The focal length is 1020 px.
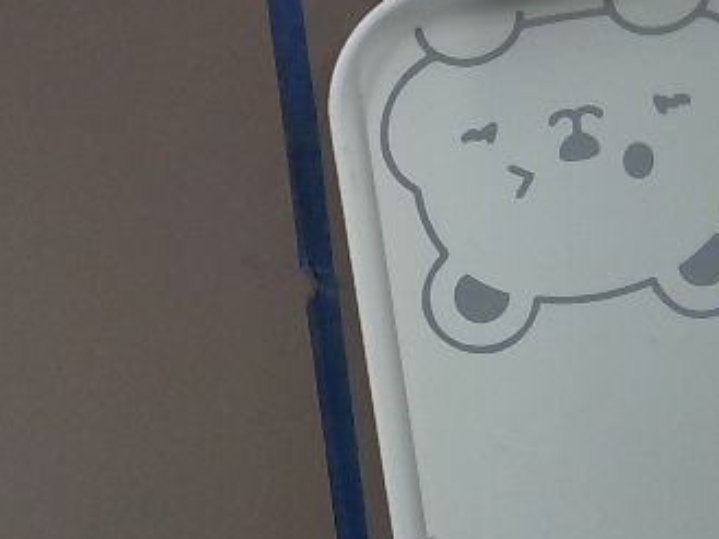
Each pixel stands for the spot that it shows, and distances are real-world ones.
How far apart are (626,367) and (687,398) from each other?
21mm

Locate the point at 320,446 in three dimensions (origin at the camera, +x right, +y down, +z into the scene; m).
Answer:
(-0.012, 0.054, 0.314)

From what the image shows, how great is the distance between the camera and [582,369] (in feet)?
1.035

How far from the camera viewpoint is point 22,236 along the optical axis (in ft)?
0.964

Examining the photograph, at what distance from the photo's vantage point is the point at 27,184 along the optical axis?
292 millimetres

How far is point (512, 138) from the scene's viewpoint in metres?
0.304

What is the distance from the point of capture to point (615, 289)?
12.34 inches

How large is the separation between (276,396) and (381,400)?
32 millimetres

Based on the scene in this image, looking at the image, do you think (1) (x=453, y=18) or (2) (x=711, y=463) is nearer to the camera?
(1) (x=453, y=18)

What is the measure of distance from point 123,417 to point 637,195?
16.7cm

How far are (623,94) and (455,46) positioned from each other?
2.01 inches

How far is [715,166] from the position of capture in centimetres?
31.1

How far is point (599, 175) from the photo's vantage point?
12.12 inches

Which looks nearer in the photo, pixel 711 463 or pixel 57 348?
pixel 57 348

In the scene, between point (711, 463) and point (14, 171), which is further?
point (711, 463)

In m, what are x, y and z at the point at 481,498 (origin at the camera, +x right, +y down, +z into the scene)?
(0.037, 0.070, 0.318)

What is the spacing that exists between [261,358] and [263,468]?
35mm

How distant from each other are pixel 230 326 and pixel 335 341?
0.105ft

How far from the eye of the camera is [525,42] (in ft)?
0.983

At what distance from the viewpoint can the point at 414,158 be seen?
30.1cm

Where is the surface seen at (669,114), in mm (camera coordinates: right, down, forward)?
(89, -45, 308)
